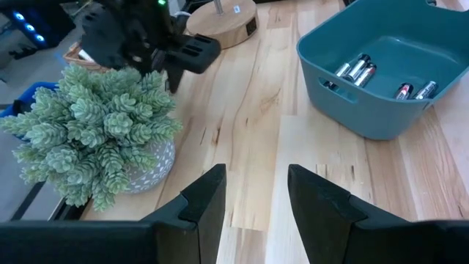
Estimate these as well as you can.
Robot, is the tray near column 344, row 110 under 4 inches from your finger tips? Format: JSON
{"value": false}
